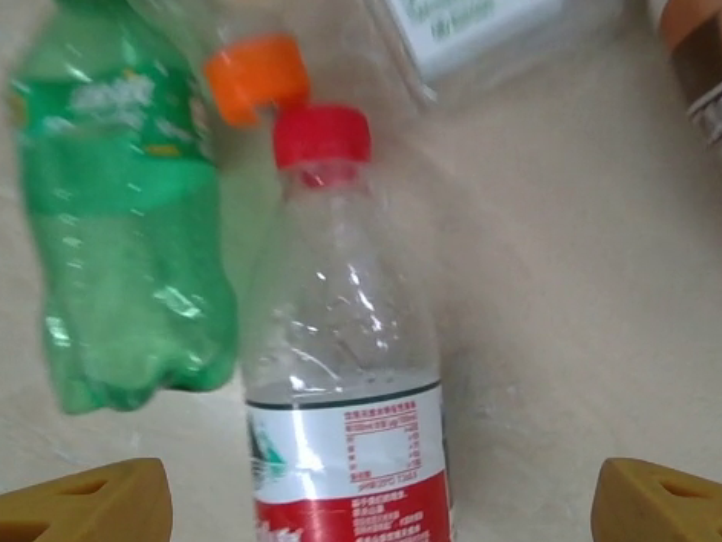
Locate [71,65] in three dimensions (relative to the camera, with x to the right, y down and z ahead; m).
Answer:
(-0.087, -0.062, 0.182)

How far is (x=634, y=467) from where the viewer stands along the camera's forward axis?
8.6 centimetres

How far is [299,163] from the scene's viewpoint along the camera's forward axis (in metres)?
0.188

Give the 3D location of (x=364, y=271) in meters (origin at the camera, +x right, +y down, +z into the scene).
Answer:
(0.001, 0.000, 0.183)

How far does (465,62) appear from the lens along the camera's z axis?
0.172 meters

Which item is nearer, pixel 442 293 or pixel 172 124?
pixel 172 124

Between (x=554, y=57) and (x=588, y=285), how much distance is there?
0.080 m

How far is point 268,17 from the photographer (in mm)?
192

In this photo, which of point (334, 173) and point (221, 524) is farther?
point (221, 524)

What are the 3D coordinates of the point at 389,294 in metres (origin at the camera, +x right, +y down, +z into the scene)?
(0.009, 0.007, 0.183)

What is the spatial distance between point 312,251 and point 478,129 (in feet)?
0.250

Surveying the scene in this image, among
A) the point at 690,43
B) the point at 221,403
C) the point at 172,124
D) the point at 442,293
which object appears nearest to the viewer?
the point at 690,43

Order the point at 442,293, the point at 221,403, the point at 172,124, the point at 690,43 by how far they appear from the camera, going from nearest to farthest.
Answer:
the point at 690,43, the point at 172,124, the point at 442,293, the point at 221,403

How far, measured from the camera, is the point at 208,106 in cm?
22.1

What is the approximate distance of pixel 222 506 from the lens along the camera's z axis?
0.243 meters

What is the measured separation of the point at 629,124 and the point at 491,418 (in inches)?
4.50

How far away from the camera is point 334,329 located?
177mm

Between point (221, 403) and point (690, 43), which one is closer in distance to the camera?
point (690, 43)

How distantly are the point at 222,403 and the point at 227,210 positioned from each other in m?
0.076

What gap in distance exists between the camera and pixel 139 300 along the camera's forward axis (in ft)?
0.609

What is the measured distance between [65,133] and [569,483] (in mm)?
205

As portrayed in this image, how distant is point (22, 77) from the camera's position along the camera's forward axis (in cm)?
18.1

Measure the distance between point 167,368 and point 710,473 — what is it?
189 mm
